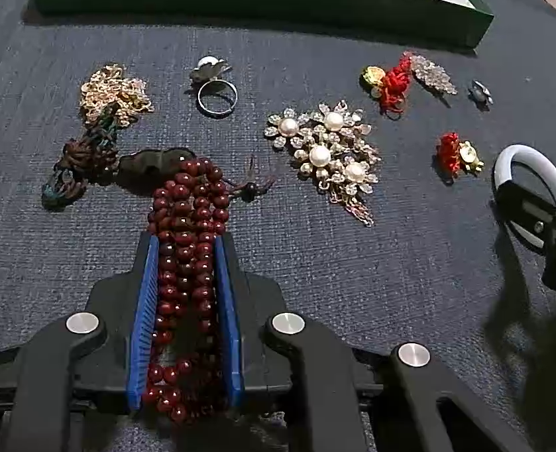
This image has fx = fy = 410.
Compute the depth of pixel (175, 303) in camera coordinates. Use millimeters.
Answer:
112 mm
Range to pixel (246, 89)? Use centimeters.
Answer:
19.4 cm
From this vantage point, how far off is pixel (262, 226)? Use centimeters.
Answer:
16.0 cm
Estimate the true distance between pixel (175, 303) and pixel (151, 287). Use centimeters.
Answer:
1.8 cm
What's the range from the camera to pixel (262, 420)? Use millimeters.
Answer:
126 mm
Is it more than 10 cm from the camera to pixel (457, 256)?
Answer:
yes
